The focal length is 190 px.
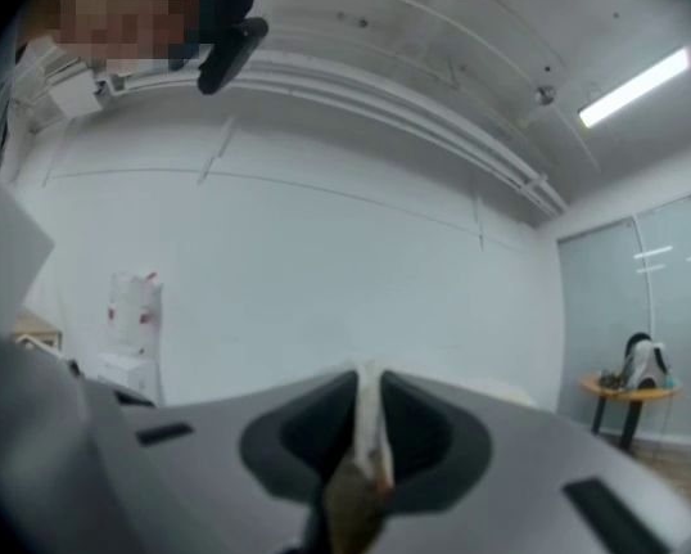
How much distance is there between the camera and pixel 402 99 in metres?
1.079

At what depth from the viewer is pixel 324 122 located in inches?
60.95

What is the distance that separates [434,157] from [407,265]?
1359mm

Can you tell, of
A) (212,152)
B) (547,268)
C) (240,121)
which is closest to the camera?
(212,152)

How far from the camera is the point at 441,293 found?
1.452 m

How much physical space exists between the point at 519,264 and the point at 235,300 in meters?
2.849

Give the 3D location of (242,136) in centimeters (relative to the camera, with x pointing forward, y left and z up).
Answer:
(135.3, 90.3, 117.2)

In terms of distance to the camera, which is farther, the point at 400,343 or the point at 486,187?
the point at 486,187

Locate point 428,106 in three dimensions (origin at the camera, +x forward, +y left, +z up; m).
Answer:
(1.041, -0.560, 1.244)

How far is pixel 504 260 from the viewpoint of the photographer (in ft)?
5.627

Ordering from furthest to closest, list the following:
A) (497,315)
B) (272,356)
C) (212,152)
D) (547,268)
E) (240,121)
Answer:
(547,268) → (497,315) → (240,121) → (212,152) → (272,356)

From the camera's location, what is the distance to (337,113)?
5.266 feet

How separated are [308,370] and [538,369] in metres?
2.760

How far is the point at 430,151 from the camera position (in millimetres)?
1779

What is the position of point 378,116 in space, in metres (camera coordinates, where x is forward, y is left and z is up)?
(1.195, -0.215, 1.213)

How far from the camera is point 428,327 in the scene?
54.25 inches

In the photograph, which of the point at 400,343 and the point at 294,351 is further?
the point at 400,343

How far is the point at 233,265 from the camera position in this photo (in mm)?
1166

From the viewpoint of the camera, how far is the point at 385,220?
145.4 centimetres

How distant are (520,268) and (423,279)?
1525mm

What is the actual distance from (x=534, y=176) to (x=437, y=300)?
1.706 meters

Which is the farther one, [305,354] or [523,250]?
[523,250]

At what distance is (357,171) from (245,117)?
46.40 inches
